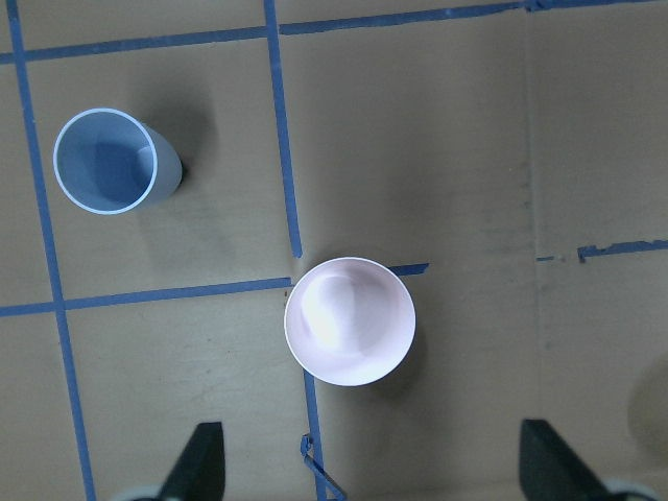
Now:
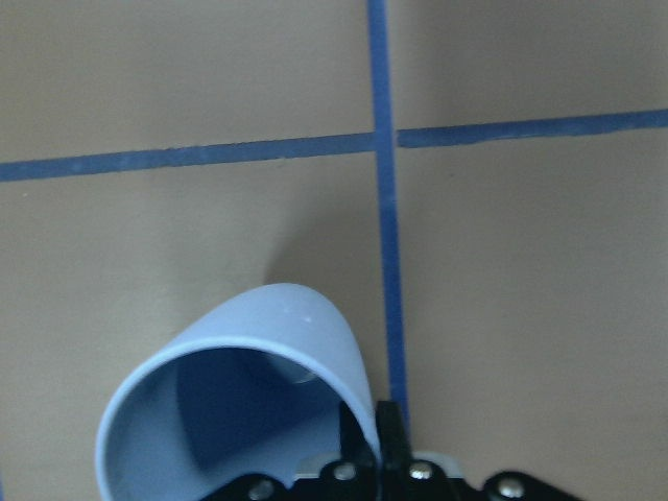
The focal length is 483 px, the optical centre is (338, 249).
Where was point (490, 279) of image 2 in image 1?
[337, 112]
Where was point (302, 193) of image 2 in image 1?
[226, 63]
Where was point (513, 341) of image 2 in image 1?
[352, 150]
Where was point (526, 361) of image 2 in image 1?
[361, 162]
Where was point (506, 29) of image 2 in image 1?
out of view
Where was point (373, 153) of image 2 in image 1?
[266, 39]
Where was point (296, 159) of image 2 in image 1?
[222, 42]
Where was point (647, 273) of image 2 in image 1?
[429, 108]
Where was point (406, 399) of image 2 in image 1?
[291, 187]
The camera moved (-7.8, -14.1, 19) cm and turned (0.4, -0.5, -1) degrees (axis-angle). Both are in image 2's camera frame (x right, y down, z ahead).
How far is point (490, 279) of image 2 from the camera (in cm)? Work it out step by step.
In image 1: (337, 112)
Lens distortion: small
Without the rotation = (337, 112) rotated by (-0.4, 0.5, 1) degrees = (344, 116)
Parallax in y = 116 - 279 = -163 px
Pixels from centre = 116 - 249 = -133 px
Depth = (focal length × move down - pixels from centre × move ahead) / parallax = (483 × (-14.1) - (-133) × 19) / (-163) = (-6810.3 - (-2527)) / (-163) = -4283.3 / (-163) = 26.3 cm
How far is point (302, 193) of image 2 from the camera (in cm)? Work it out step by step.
In image 1: (226, 63)
Lens distortion: small
Without the rotation = (226, 63) rotated by (-0.4, 0.5, 1) degrees = (234, 65)
Parallax in y = 65 - 193 = -128 px
Pixels from centre = 65 - 249 = -184 px
Depth = (focal length × move down - pixels from centre × move ahead) / parallax = (483 × (-14.1) - (-184) × 19) / (-128) = (-6810.3 - (-3496)) / (-128) = -3314.3 / (-128) = 25.9 cm
